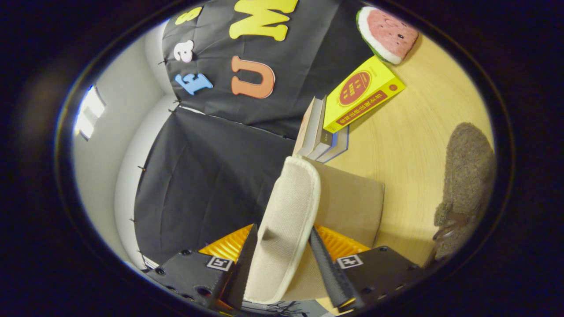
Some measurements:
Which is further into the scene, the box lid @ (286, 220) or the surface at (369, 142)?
The surface at (369, 142)
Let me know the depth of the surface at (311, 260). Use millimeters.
About 106 millimeters
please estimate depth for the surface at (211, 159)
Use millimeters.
About 1108 millimeters
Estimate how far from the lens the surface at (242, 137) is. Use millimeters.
About 1156 millimeters
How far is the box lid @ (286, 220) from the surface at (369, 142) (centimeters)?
About 26.4 centimeters
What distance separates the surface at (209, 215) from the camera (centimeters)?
About 94.5 centimeters
